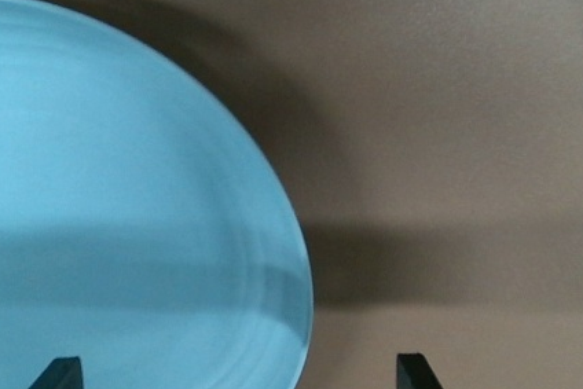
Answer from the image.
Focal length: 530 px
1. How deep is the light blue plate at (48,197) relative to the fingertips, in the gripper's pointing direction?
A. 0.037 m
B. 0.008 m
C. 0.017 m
A.
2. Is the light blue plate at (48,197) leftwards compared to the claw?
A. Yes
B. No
A.
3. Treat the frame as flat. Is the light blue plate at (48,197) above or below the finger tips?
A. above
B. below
A.
